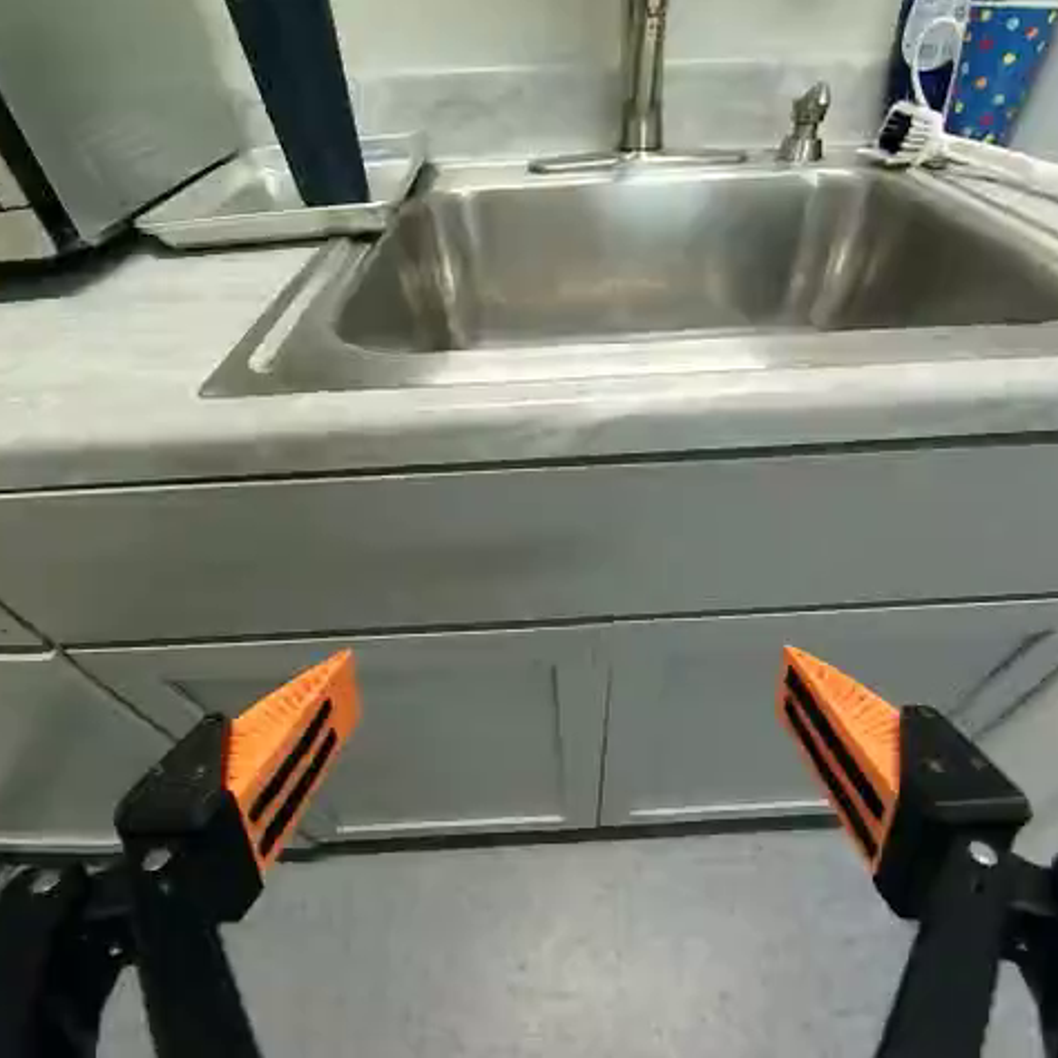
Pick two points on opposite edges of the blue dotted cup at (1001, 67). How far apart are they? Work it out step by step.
Real size ≈ 7.9 cm
Endpoints: (961, 56), (1034, 76)
Apparent size = sqrt((1034 - 961)^2 + (76 - 56)^2) = 76 px
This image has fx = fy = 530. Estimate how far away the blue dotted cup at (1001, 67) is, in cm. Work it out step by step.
Distance = focal length * real size / apparent size = 530 * 7.9 / 76 = 55.1 cm
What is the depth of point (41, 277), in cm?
44.7
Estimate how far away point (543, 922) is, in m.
0.825
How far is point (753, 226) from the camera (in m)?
0.636
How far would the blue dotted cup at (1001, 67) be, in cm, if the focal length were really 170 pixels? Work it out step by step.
Distance = focal length * real size / apparent size = 170 * 7.9 / 76 = 17.7 cm
